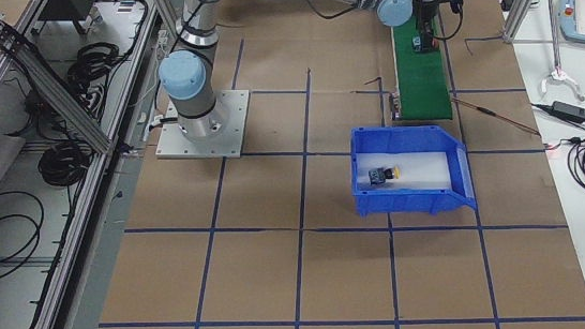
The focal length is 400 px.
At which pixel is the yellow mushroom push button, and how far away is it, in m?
(377, 176), 1.079 m
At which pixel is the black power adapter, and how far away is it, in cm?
(560, 109), 133.1 cm
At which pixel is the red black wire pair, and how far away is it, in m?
(483, 110), 1.251 m
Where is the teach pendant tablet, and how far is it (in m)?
(584, 17), 1.522 m
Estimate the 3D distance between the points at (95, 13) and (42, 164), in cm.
102.9
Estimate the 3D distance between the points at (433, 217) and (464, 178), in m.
0.13
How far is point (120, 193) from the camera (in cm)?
201.3
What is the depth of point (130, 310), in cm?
96.0
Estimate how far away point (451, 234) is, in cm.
105.2
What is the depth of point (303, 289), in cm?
98.4
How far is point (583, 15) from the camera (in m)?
1.52
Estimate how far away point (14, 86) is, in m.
2.16
